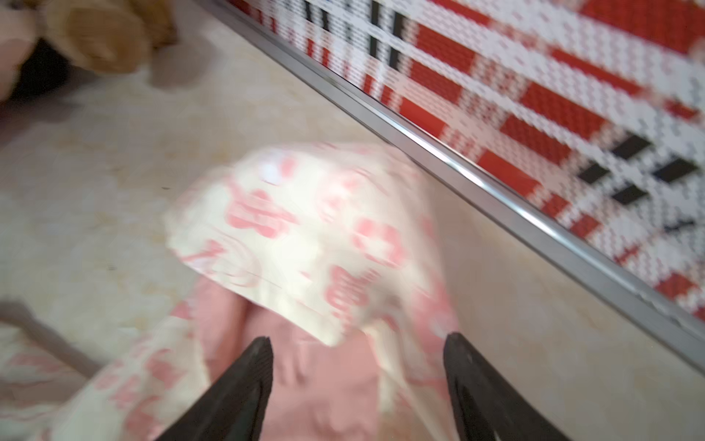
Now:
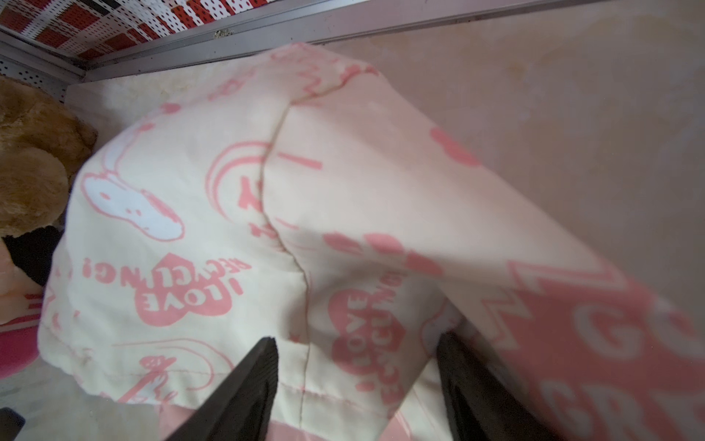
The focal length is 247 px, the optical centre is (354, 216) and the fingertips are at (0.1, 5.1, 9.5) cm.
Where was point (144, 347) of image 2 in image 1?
[215, 233]
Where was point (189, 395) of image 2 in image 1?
[224, 278]
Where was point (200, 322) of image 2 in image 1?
[254, 236]
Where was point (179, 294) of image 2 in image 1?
[254, 214]
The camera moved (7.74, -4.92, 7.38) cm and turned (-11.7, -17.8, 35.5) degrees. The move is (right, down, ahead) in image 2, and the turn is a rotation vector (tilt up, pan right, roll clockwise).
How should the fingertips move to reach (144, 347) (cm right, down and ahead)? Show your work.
Same point in image 1: (215, 233)
Lens distortion: small
With the camera's turn undone = (215, 233) rotated by (11.7, 17.8, -35.5) degrees = (317, 233)
Parallax in x = 317 − 144 = 173 px
Pixels from centre = 317 − 354 = -37 px
Depth = (focal length × move right − pixels from centre × move ahead) / parallax = (247 × 7.74 − (-37) × 7.38) / 173 = (1911.78 − (-273.06)) / 173 = 2184.84 / 173 = 12.6 cm
Right of the camera ≈ -10.8 cm
Down from the camera ≈ 6.2 cm
Offset = (right, down, depth) − fingertips = (-10.8, 6.2, 12.6) − (0.1, 5.1, 9.5) = (-10.9, 1.1, 3.1) cm
Between the fingers? no
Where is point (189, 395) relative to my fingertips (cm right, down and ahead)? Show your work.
Same point in image 1: (224, 278)
Lens distortion: small
With the camera's turn undone = (224, 278) rotated by (11.7, 17.8, -35.5) degrees = (347, 260)
Parallax in x = 347 − 189 = 158 px
Pixels from centre = 347 − 354 = -7 px
Depth = (focal length × move right − pixels from centre × move ahead) / parallax = (247 × 7.74 − (-7) × 7.38) / 158 = (1911.78 − (-51.66)) / 158 = 1963.44 / 158 = 12.4 cm
Right of the camera ≈ -8.3 cm
Down from the camera ≈ 8.4 cm
Offset = (right, down, depth) − fingertips = (-8.3, 8.4, 12.4) − (0.1, 5.1, 9.5) = (-8.4, 3.3, 2.9) cm
Between the fingers? no
